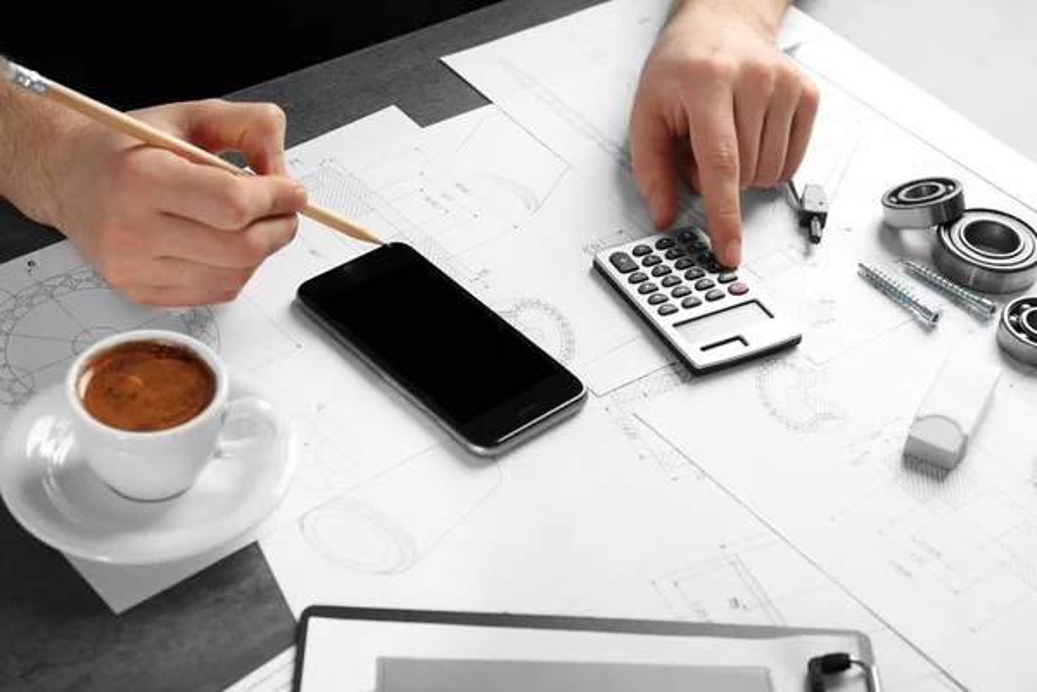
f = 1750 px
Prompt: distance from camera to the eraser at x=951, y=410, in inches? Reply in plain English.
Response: From the viewpoint of this photo, the eraser at x=951, y=410 is 31.2in away.

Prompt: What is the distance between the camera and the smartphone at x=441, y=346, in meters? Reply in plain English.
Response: The depth of the smartphone at x=441, y=346 is 0.806m.

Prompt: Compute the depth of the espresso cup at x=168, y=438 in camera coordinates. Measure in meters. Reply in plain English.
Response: The espresso cup at x=168, y=438 sits 0.700m from the camera.

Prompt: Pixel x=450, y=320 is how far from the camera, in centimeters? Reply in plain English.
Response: In camera coordinates, pixel x=450, y=320 has a depth of 81.6cm.

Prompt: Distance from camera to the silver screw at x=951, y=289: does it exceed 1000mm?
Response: nope

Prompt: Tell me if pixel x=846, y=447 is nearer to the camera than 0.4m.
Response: nope

